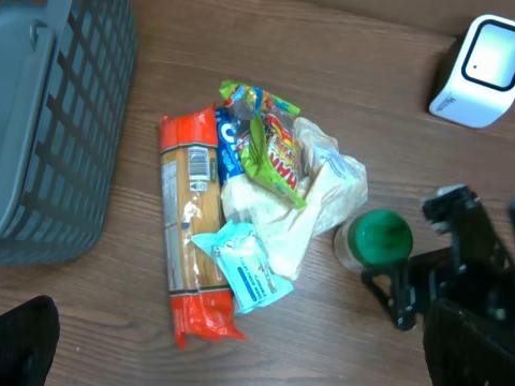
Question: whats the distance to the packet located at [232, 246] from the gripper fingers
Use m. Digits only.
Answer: 0.299

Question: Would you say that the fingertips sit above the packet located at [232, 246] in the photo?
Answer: no

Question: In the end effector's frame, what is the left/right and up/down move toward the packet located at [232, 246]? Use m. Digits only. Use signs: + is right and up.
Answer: -0.005, -0.153

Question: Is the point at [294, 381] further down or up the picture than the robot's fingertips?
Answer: down

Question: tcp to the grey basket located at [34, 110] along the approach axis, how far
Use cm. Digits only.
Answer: 13.7

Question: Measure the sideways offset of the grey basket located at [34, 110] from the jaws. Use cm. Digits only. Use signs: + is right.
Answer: -12.1

